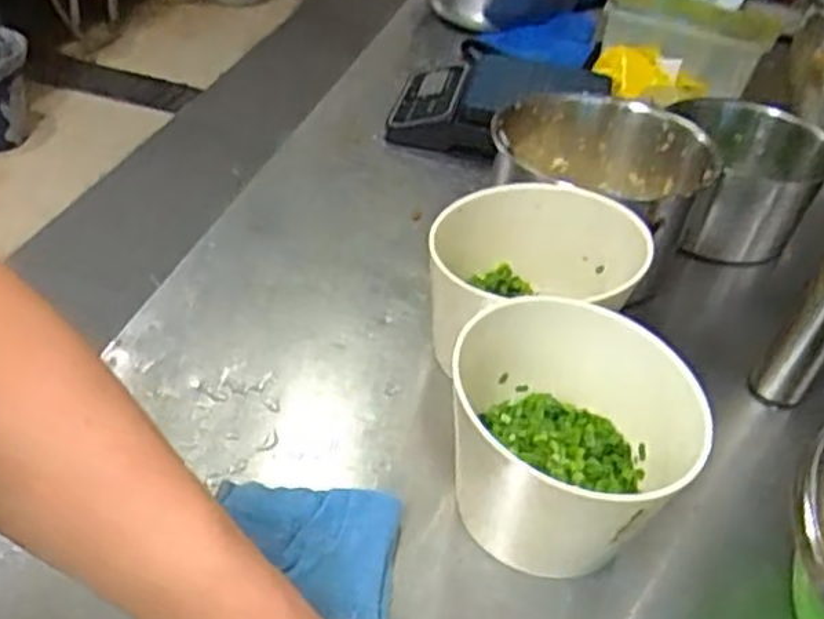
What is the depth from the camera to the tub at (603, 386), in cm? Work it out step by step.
Edges: (558, 297), (558, 580)
True size across the line of sight ≈ 16.9 cm
Apparent size = 580 - 297 = 283 px
Focal length ≈ 840 px
Distance = focal length * true size / apparent size = 840 * 16.9 / 283 = 50.2 cm
